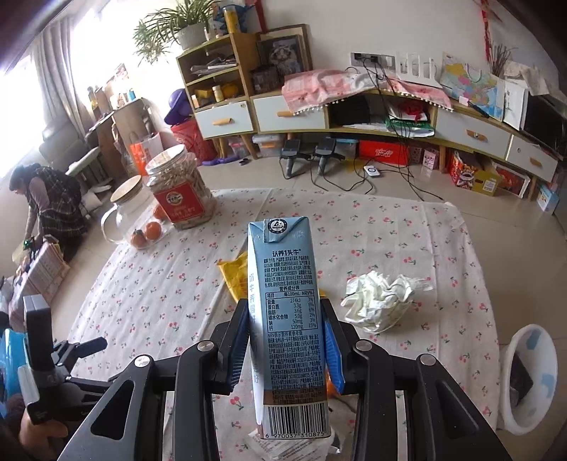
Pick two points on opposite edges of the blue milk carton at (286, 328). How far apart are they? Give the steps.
True span ≈ 3.3 cm
Endpoints: (250, 331), (323, 326)
Span in pixels = √((323 − 250)² + (331 − 326)²) = 73 px
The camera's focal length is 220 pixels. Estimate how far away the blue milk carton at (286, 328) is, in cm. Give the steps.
Depth = focal length × true span ÷ span in pixels = 220 × 3.3 ÷ 73 = 9.9 cm
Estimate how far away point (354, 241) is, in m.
0.322
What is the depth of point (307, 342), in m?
0.088
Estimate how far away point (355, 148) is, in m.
1.036
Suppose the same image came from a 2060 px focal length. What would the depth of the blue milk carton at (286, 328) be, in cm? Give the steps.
Depth = focal length × true span ÷ span in pixels = 2060 × 3.3 ÷ 73 = 93.1 cm
